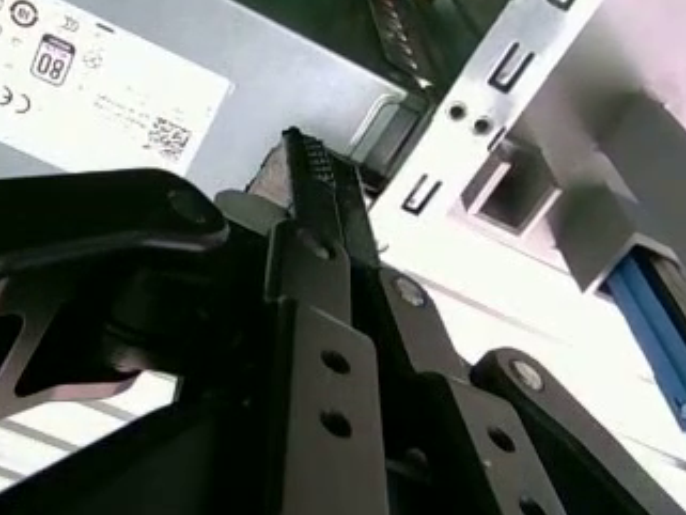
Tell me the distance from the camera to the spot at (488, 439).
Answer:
9.5 cm
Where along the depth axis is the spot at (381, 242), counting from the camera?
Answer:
22.0 cm
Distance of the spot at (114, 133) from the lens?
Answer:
21.3 cm
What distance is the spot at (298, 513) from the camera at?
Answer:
6.9 cm
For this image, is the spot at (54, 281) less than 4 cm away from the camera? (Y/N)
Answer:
N
